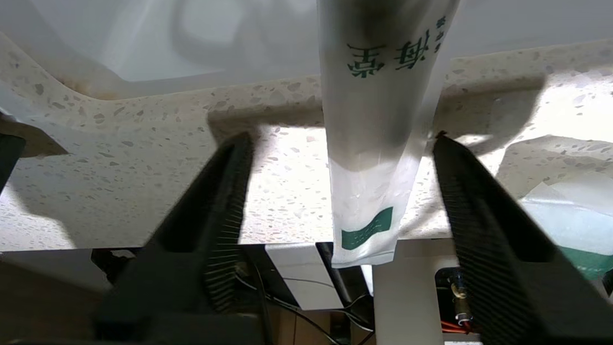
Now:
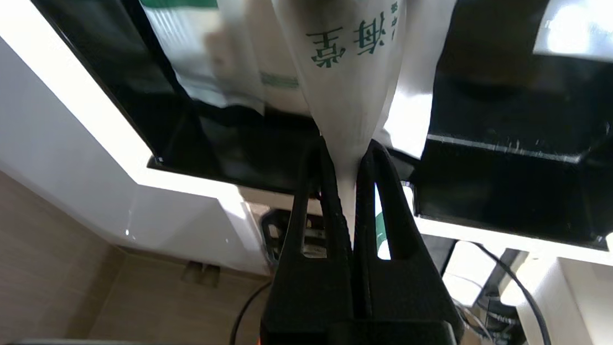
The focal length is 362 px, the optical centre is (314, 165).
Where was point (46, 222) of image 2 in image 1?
[33, 294]
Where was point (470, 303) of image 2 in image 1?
[340, 306]
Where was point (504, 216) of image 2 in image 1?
out of view
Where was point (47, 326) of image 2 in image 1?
out of view
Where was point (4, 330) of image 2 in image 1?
out of view
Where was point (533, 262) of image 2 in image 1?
hidden
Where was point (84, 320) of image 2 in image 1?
out of view
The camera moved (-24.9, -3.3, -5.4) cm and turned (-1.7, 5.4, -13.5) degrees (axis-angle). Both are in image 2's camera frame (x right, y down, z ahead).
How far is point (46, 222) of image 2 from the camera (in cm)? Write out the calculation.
Match in image 1: (33, 294)
Lens distortion: small
Corrected for the turn = (33, 294) rotated by (1.7, -5.4, 13.5) degrees = (-47, 214)
Disparity in x = -47 - 46 = -93 px
Pixels from centre = -47 - 314 = -361 px
Depth = (focal length × move right - pixels from centre × move ahead) / disparity = (362 × (-24.9) - (-361) × (-5.4)) / (-93) = (-9013.8 - 1949.4) / (-93) = -10963.2 / (-93) = 117.9 cm
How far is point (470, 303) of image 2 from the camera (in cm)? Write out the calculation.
Match in image 1: (340, 306)
Lens distortion: small
Corrected for the turn = (340, 306) rotated by (1.7, -5.4, 13.5) degrees = (274, 292)
Disparity in x = 274 - 470 = -196 px
Pixels from centre = 274 - 314 = -40 px
Depth = (focal length × move right - pixels from centre × move ahead) / disparity = (362 × (-24.9) - (-40) × (-5.4)) / (-196) = (-9013.8 - 216) / (-196) = -9229.8 / (-196) = 47.1 cm
